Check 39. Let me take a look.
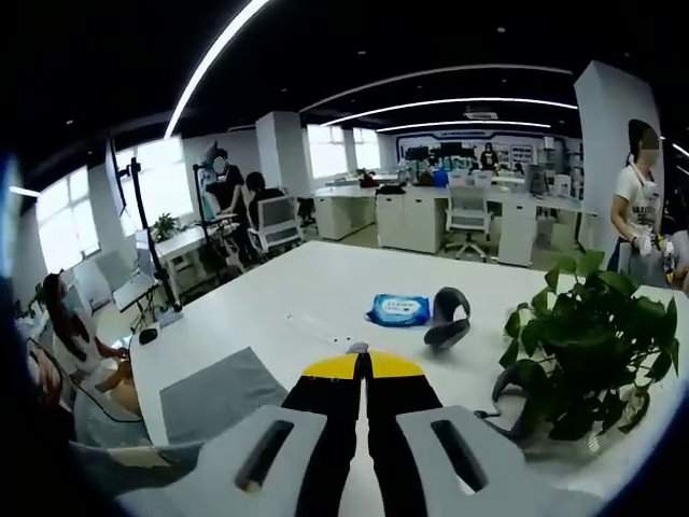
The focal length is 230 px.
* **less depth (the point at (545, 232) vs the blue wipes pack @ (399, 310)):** the blue wipes pack @ (399, 310)
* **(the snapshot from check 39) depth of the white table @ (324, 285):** 0.86 meters
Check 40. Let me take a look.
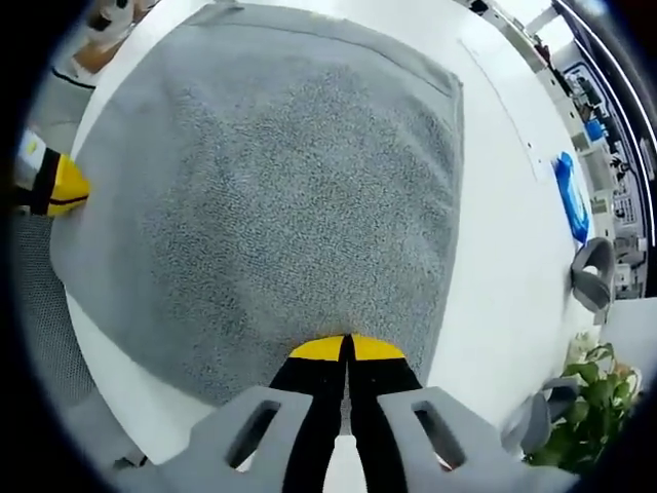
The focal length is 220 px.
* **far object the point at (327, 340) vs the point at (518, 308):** the point at (518, 308)
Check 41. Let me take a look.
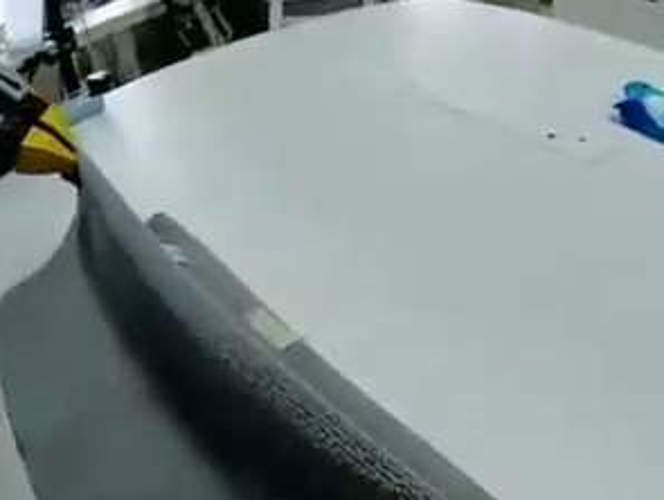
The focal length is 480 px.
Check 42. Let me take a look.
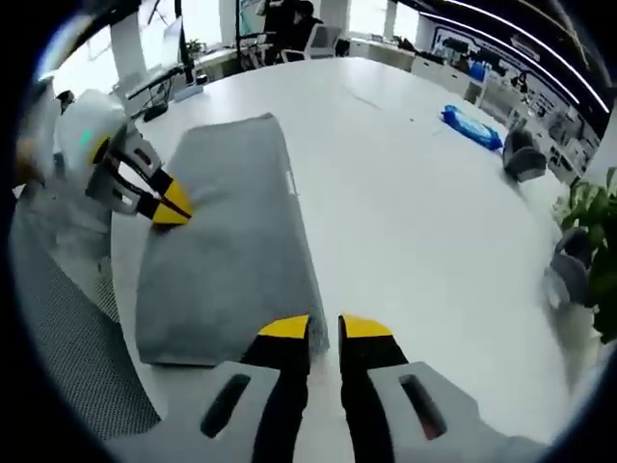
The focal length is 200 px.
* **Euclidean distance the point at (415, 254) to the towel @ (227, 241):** 0.19 meters
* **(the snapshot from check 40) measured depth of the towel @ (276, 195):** 0.12 meters
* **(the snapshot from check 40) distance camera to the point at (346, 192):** 0.13 meters
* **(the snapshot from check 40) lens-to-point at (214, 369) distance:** 0.10 meters
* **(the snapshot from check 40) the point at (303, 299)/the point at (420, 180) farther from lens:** the point at (420, 180)
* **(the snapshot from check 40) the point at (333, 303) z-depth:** 0.12 meters
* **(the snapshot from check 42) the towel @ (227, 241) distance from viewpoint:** 0.19 meters
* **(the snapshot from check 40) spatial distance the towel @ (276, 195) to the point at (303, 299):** 0.06 meters
